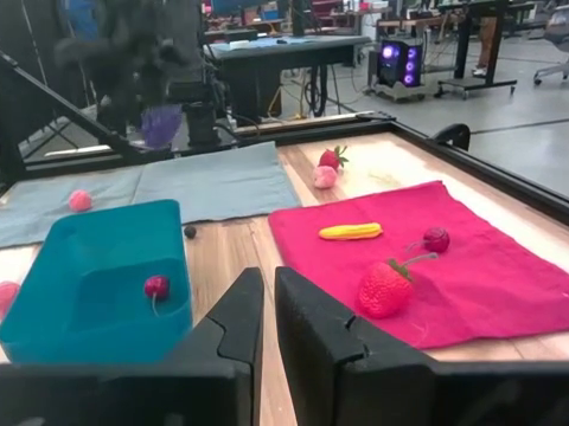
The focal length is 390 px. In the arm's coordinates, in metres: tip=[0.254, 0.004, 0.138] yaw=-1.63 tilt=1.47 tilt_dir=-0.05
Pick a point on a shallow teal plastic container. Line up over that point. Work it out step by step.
Shallow teal plastic container: at (81, 318)
Spot straight below the gripper: below the picture
Offset right in the picture ≈ -0.157 m
Offset up in the picture ≈ 0.177 m
Picture right, in the arm's axes = (cos(yaw), sin(yaw)) = (cos(-1.63), sin(-1.63)) = (-0.059, -0.998)
Picture up, in the arm's axes = (-sin(yaw), cos(yaw)) = (0.998, -0.059)
Move = offset right × picture right + offset up × picture up = -0.157 × (-0.059, -0.998) + 0.177 × (0.998, -0.059) = (0.186, 0.146) m
Target = tip + move = (0.254, 0.004) + (0.186, 0.146) = (0.440, 0.150) m
Distance to move = √(0.186² + 0.146²) = 0.236 m
Lined up already (within 0.02 m)? 0.236 ≥ 0.02, so no
